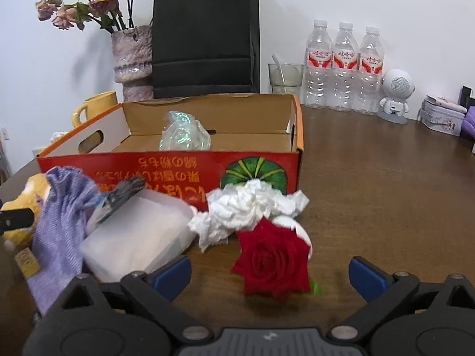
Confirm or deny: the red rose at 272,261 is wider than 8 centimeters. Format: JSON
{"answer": false}
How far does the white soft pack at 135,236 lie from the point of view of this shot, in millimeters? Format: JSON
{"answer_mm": 167}
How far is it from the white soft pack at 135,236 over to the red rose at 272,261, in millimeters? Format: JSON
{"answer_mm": 103}
